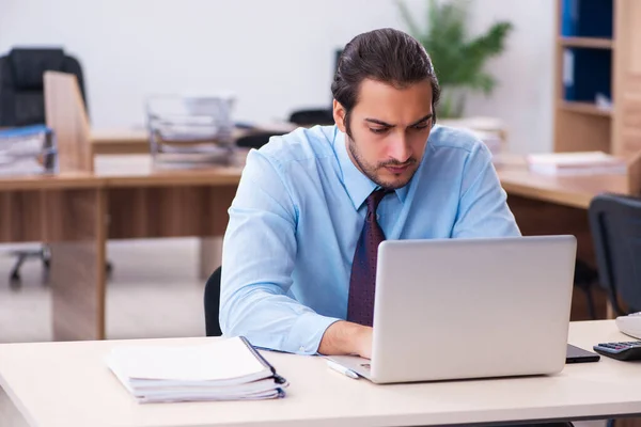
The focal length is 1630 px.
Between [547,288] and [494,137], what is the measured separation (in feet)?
12.3

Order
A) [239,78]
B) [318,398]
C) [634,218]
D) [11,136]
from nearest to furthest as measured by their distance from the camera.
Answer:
1. [318,398]
2. [634,218]
3. [11,136]
4. [239,78]

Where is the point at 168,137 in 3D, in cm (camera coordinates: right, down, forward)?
(-55, -27, 583)

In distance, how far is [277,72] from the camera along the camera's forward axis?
1070 centimetres

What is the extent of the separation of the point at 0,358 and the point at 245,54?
26.3 ft

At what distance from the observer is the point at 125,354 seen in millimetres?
2517

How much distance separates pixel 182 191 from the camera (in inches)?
239

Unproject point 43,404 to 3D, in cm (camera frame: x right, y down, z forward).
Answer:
(-39, 27, 229)

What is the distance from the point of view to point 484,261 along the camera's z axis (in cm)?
237

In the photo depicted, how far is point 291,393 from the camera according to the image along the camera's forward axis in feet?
7.81

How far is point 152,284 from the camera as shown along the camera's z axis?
8.55 m

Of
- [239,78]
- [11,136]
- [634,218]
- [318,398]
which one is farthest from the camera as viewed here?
[239,78]

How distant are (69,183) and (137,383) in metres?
3.11

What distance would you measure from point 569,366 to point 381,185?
0.58 metres

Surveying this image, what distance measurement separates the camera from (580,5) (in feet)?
32.5

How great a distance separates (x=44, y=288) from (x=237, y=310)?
18.2 feet

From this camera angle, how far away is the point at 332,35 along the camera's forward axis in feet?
35.4

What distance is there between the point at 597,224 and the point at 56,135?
7.79ft

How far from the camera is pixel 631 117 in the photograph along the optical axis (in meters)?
8.34

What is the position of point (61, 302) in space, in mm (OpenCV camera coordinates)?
(-969, 334, 6081)

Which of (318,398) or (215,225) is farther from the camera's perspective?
(215,225)

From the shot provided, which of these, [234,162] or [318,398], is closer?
[318,398]

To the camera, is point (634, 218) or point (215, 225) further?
point (215, 225)
